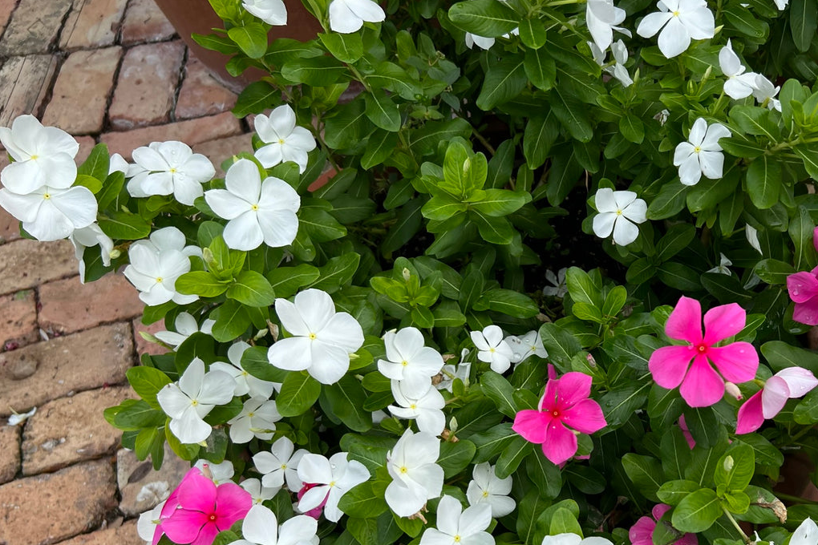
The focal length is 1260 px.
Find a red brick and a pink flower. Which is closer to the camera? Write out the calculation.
Red brick: pixel (174, 132), depth ~ 136.4 cm
Pink flower: pixel (703, 353), depth ~ 63.4 cm
Depths: 63.4 < 136.4
Closer to the camera: pink flower
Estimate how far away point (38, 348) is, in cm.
122.7
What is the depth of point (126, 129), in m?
1.37
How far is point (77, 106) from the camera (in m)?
1.41
